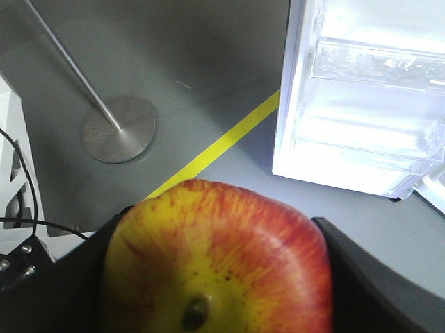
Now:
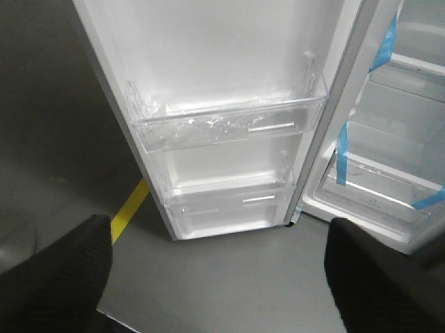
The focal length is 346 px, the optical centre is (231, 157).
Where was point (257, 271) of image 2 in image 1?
[345, 231]
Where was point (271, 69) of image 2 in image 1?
out of view
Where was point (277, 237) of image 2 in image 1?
[377, 207]
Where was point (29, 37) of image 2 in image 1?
out of view
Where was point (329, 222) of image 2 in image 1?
[443, 214]
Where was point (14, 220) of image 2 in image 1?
[141, 109]
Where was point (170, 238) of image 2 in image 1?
[270, 171]
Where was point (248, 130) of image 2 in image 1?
[429, 81]
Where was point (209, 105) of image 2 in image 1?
[390, 43]
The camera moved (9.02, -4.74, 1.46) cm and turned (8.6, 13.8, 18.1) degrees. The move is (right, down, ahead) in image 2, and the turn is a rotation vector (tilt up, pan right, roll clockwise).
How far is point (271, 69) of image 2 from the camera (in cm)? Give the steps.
Same point in image 1: out of view, so can't triangulate
Depth ≈ 54.9 cm
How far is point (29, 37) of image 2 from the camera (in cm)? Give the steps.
Same point in image 1: out of view, so can't triangulate
Depth ≈ 179.9 cm
